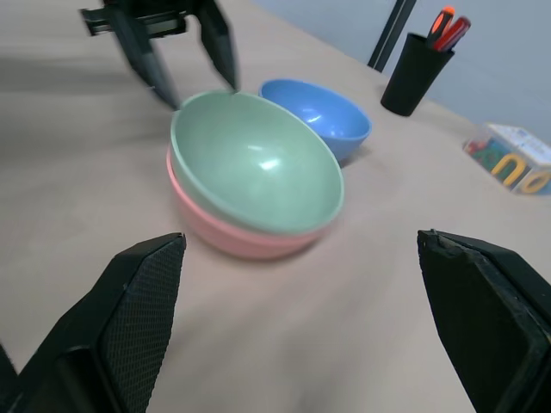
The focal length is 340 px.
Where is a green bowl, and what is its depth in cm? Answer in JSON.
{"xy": [251, 163], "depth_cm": 31.0}
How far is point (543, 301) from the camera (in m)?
0.06
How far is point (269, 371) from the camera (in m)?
0.20
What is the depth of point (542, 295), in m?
0.06
